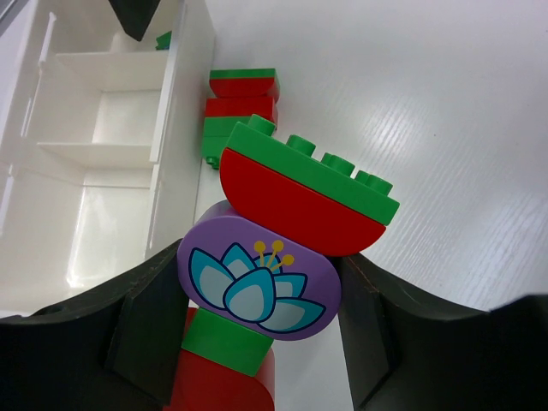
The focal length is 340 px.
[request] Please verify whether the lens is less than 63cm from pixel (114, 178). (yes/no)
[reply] yes
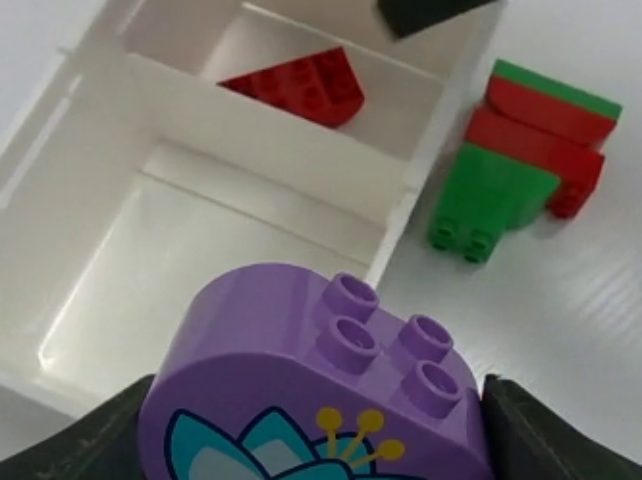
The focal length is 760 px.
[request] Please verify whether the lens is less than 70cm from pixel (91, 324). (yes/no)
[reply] yes
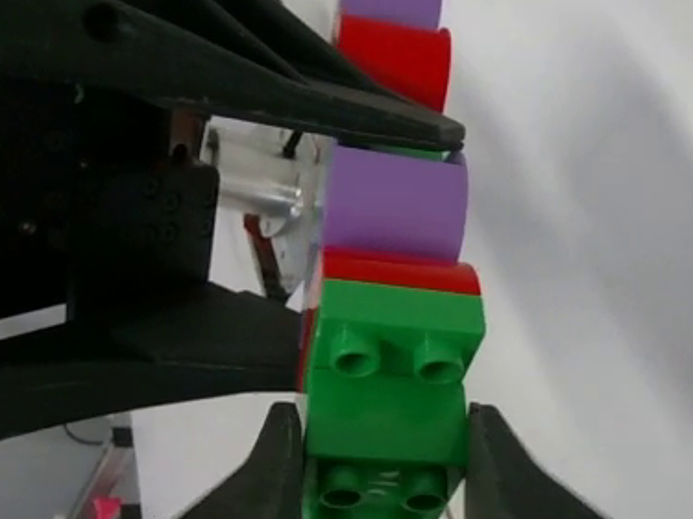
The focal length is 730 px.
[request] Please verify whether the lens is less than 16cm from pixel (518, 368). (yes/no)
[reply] no
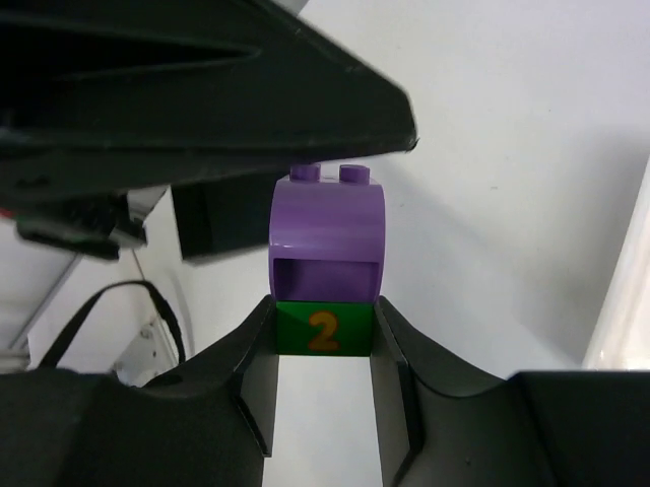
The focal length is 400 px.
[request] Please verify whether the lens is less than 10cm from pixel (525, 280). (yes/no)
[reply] no
